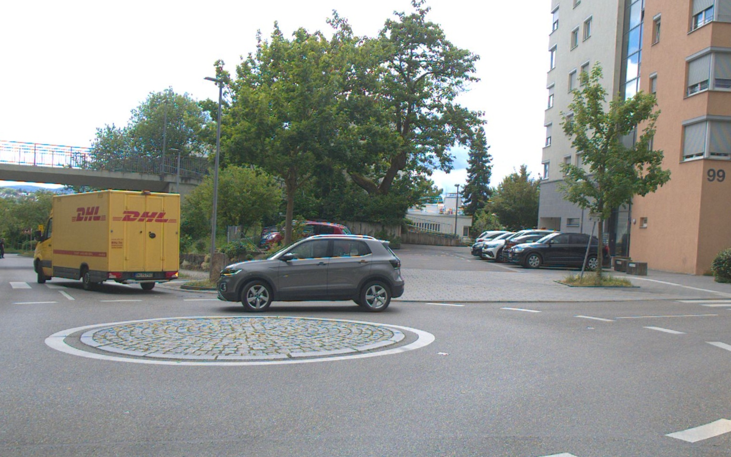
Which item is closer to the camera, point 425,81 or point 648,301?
point 648,301

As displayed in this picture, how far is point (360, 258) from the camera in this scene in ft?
53.8

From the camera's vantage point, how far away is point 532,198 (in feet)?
204

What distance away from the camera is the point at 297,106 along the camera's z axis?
1205 inches

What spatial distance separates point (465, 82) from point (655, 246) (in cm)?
2029

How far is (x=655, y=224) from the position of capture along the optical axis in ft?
121

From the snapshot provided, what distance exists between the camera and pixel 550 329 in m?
13.4

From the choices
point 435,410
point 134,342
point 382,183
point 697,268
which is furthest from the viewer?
point 382,183

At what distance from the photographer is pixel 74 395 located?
726 centimetres

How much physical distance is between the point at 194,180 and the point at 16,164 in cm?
1042

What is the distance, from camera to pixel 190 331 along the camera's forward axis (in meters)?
11.6

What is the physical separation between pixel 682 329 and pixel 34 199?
247 feet

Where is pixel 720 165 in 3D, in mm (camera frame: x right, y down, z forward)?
(14958, -2513, 32233)

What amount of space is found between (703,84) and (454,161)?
22446 mm

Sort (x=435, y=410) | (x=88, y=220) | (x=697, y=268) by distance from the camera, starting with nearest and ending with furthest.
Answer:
1. (x=435, y=410)
2. (x=88, y=220)
3. (x=697, y=268)

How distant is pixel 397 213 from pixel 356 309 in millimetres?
34531

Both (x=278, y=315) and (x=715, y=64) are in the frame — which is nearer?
(x=278, y=315)

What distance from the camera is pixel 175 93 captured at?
5820 cm

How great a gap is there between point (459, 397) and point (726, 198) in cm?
2867

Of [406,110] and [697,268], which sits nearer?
[697,268]

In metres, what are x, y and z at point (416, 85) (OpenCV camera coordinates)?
(3.55, -9.45, 53.08)

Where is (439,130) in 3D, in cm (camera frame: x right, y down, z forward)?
(546, -686, 5645)

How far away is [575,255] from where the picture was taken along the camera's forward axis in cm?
3325
